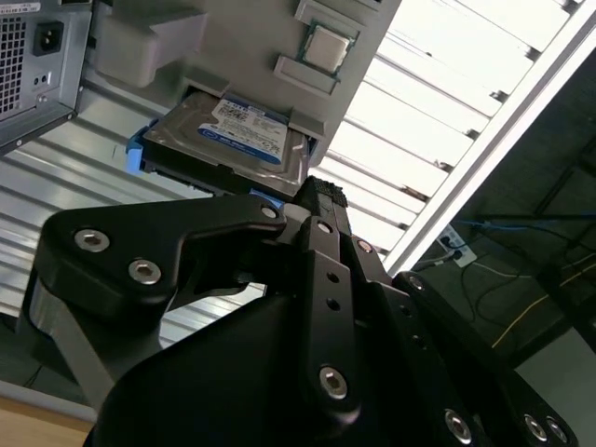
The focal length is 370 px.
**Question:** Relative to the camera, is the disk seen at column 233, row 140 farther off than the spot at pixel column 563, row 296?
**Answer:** No.

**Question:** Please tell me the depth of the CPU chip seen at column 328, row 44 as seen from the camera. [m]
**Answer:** 0.303 metres.

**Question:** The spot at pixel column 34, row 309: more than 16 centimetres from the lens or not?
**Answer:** No.

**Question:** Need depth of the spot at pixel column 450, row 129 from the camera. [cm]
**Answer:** 35.7 centimetres.

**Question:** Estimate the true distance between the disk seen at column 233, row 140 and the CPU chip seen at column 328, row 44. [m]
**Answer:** 0.126 metres.

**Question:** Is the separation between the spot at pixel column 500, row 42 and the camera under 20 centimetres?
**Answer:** No.

